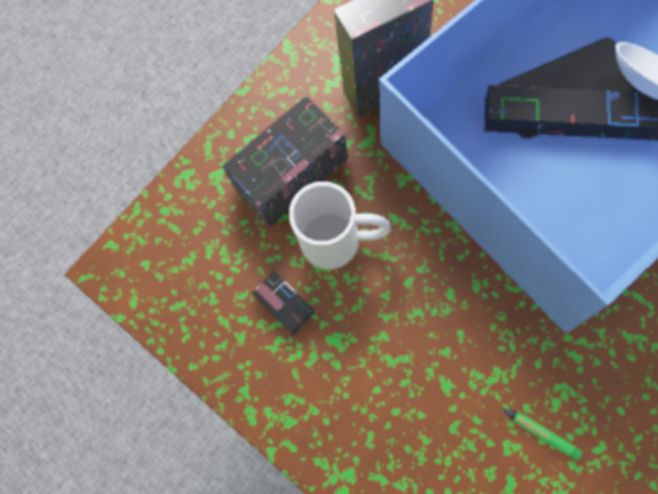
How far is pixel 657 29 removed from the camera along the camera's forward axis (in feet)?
3.072

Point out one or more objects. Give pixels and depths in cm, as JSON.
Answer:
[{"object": "marker", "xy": [543, 434], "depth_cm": 82.3}, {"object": "box", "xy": [577, 112], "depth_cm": 87.5}, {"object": "bowl", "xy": [655, 71], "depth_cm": 89.1}]

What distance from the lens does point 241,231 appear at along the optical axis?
0.912m

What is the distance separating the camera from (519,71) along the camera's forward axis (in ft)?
3.067

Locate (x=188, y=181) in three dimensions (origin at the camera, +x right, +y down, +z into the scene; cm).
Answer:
(-16.8, -7.9, 93.2)

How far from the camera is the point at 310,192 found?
0.816 meters

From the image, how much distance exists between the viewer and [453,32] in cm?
79.3

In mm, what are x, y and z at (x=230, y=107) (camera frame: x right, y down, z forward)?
(-121, -172, 953)

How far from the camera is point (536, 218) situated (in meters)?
0.888

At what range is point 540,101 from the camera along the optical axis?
88.2cm

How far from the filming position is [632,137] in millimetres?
896
